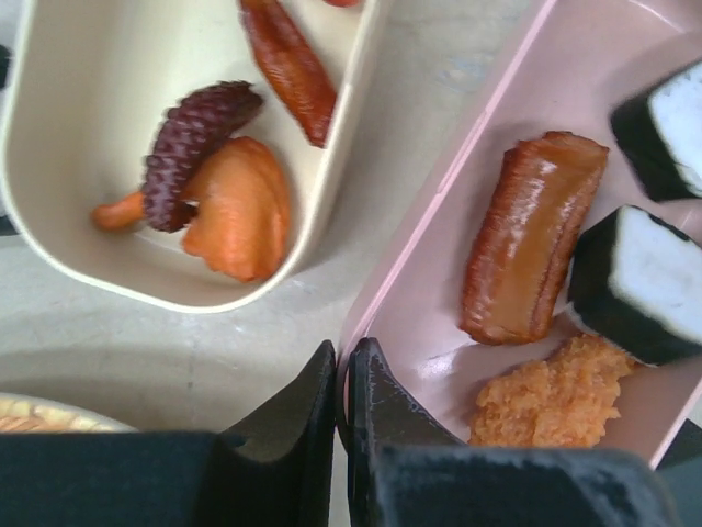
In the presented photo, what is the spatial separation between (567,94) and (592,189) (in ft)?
0.129

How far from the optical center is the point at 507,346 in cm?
16.1

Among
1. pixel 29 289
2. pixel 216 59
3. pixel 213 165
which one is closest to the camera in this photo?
pixel 213 165

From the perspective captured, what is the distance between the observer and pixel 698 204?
0.517 ft

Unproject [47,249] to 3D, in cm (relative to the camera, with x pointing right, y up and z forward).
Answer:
(-9.6, 0.4, 15.4)

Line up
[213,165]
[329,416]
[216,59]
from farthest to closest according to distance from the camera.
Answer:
[216,59] > [213,165] > [329,416]

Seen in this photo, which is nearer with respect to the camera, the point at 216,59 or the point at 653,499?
the point at 653,499

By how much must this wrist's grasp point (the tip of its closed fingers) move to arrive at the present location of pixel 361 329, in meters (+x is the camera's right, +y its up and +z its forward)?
(0.002, 0.007, -0.019)

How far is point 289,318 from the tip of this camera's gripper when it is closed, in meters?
0.053

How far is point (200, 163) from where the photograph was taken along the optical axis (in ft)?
0.511

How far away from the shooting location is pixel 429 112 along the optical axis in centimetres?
17.9

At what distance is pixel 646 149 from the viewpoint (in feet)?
0.484

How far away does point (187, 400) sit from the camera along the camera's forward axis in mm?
203

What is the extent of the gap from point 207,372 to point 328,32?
0.144 meters

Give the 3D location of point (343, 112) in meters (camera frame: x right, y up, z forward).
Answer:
(-0.002, 0.045, 0.140)

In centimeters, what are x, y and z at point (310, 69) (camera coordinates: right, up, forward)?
(-1.3, 6.5, 15.9)

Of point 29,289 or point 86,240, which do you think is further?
point 29,289

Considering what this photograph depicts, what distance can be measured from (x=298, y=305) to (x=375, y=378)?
0.088m

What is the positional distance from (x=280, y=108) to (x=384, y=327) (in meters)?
0.092

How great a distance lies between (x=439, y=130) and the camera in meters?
0.179

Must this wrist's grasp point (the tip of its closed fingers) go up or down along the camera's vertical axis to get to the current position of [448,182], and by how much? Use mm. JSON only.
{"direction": "up", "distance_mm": 47}

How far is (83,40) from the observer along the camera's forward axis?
0.164m

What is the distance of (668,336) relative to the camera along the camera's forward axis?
131mm

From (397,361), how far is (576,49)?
4.88 inches

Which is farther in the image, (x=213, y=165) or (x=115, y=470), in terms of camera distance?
(x=213, y=165)

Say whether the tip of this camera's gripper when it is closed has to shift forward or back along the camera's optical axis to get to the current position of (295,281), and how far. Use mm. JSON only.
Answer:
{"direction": "forward", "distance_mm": 44}

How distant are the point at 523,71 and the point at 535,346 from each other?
9.4 cm
